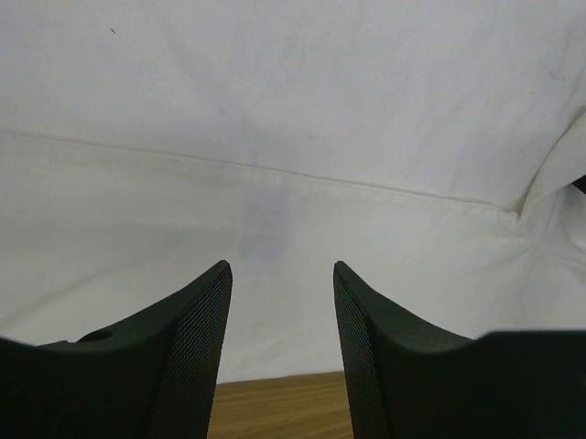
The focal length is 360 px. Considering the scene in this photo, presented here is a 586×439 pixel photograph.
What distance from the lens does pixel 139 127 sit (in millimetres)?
189

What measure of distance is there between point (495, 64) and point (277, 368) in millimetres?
274

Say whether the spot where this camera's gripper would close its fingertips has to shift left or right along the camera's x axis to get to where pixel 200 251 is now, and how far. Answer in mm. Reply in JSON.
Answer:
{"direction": "left", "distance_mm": 50}

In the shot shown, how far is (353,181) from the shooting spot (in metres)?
0.242

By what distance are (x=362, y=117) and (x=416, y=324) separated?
0.178 meters

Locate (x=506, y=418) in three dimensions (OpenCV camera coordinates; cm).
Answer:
(2.0, 1.8, 3.3)

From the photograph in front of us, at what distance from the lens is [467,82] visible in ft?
0.846

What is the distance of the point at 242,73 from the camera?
0.202m

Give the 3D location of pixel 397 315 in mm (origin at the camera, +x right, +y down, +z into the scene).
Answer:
(25, 23, 88)

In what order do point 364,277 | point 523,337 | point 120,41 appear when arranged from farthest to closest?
1. point 364,277
2. point 120,41
3. point 523,337

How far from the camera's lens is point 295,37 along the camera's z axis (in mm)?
208

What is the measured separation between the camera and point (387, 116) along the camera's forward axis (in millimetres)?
240

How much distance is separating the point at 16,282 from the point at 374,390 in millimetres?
196

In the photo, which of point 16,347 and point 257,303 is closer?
point 16,347

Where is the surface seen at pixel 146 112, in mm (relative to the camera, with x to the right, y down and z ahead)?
(-79, -59, 189)

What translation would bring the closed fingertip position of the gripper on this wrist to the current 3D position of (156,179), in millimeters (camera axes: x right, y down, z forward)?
(-71, -43, 48)

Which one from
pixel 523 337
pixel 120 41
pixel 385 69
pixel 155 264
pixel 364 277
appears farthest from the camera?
pixel 364 277

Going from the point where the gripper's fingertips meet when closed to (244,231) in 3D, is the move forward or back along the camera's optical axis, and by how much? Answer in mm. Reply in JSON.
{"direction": "forward", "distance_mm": 73}

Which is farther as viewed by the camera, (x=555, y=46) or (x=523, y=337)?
(x=555, y=46)

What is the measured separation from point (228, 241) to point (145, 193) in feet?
0.181

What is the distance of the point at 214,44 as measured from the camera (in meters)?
0.194

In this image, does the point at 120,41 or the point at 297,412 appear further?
the point at 297,412

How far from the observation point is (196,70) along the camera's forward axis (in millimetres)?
193

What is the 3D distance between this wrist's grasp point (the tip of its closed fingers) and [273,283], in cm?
9.0

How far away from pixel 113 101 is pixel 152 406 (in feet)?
0.539

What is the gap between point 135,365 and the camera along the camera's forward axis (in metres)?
0.061

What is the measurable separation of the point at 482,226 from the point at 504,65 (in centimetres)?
12.4
